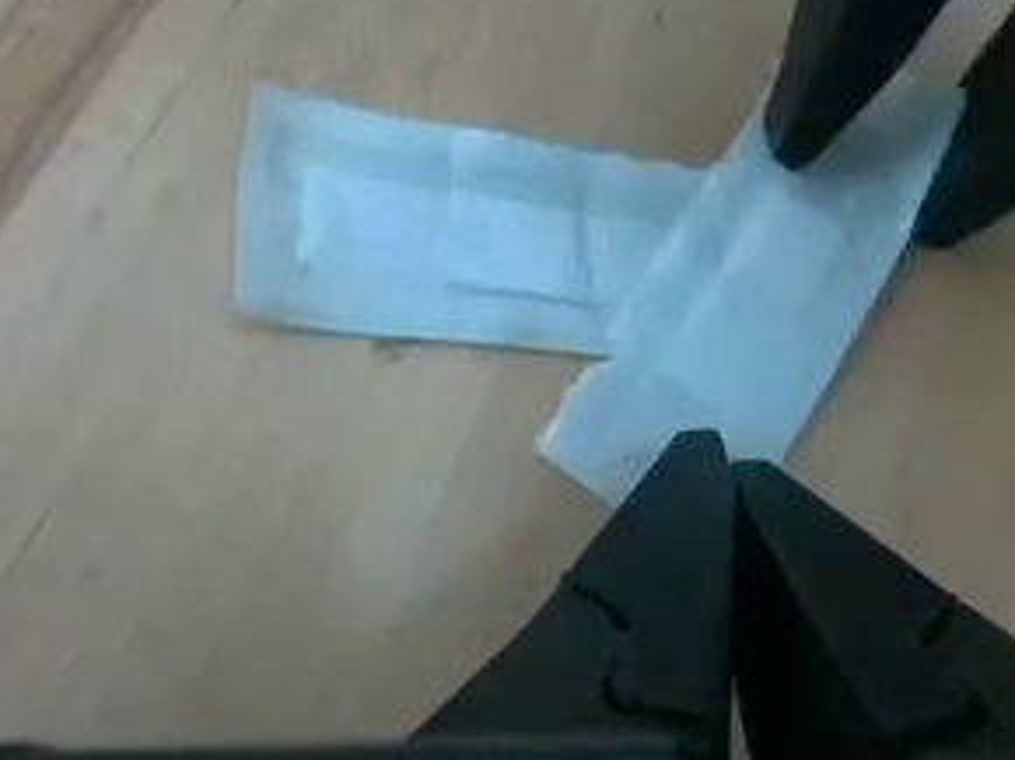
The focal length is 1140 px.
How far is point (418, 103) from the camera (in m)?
0.113
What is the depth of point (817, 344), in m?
0.120
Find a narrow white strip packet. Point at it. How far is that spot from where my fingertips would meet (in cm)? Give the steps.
Where the fingertips would meet: pixel (731, 506), depth ≈ 11.0 cm
Narrow white strip packet: pixel (743, 313), depth ≈ 11.8 cm
Ahead = object depth - fingertip depth = 11.8 - 11.0 = 0.8 cm
Right of the fingertips ≈ 0.2 cm
Down from the fingertips ≈ -1.8 cm
Distance = √(ahead² + right² + down²) = √(0.8² + 0.2² + (-1.8)²) = 2.0 cm
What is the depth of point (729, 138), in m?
0.124
